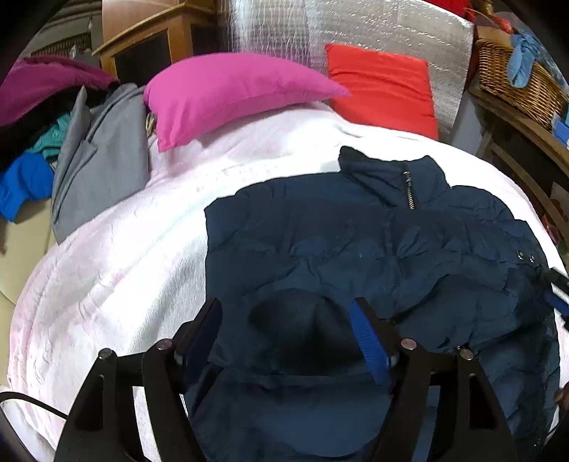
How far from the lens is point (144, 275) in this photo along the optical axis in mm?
212

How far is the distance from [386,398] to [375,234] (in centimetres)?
13.6

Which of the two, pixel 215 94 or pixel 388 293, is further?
pixel 215 94

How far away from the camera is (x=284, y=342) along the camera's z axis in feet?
0.447

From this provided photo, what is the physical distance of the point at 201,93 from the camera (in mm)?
267

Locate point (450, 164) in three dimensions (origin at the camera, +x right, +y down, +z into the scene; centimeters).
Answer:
(40.1, -19.3, 38.9)

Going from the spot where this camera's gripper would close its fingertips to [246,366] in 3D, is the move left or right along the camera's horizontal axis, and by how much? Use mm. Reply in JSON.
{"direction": "left", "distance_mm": 26}

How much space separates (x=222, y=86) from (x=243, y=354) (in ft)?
1.199

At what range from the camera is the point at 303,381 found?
0.440 ft

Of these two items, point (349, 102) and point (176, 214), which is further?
point (349, 102)

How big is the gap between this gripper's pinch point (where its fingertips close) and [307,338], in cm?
3.3

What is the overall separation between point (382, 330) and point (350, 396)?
0.278 feet

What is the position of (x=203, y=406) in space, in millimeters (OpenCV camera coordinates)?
(-61, 121, 122)

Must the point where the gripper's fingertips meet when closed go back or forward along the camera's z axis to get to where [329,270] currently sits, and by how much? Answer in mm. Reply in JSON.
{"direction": "forward", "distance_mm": 28}

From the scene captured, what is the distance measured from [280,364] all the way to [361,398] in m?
0.066

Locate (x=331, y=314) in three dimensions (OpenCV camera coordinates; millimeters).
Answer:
(32, 48, 140)

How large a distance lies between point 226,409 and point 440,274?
192 millimetres

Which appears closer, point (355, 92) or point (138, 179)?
point (138, 179)

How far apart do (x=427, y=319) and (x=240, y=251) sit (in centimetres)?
15.4

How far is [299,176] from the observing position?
0.284 meters

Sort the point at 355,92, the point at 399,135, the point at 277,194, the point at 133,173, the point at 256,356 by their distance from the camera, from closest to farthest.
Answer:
1. the point at 256,356
2. the point at 277,194
3. the point at 133,173
4. the point at 399,135
5. the point at 355,92

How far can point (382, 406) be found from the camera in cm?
11.5

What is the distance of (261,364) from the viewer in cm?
13.6

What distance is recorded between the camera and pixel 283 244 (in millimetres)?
178

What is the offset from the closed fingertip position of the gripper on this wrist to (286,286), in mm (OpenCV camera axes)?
(2, -4, 24)

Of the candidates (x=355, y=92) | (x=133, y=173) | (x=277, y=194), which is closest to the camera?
(x=277, y=194)

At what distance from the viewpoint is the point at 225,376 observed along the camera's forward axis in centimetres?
13.8
